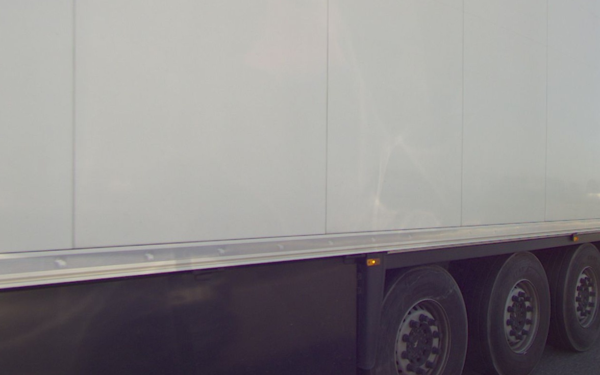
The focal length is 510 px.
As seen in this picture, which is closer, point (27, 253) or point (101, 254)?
point (27, 253)

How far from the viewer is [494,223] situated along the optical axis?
135 inches

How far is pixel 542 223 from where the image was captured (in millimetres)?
4003

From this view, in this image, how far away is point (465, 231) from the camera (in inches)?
128

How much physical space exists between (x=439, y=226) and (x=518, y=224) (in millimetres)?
1059

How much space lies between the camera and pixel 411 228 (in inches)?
120

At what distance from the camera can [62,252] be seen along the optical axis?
5.81 feet

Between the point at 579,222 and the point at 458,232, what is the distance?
192cm

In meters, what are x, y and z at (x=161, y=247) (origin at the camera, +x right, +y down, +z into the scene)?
(-0.52, 0.22, 1.94)

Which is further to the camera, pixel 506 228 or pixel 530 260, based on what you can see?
pixel 530 260

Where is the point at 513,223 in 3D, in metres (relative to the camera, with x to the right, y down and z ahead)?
(1.56, 0.26, 3.63)

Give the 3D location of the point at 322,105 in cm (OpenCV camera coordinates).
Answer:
(12, -40, 260)

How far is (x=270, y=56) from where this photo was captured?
7.86 ft

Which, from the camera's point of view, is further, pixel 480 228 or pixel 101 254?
pixel 480 228

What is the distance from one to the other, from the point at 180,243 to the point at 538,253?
14.3ft

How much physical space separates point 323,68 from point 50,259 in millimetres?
1508

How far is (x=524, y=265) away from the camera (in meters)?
6.82

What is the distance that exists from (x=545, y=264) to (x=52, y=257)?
196 inches

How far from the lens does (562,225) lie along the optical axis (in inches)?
166

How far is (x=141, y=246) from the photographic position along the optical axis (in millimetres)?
1938

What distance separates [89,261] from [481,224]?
2.53 meters

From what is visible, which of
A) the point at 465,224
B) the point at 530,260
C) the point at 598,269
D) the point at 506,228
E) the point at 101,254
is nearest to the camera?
the point at 101,254

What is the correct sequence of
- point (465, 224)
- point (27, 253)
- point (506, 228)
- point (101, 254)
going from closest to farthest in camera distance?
point (27, 253) → point (101, 254) → point (465, 224) → point (506, 228)
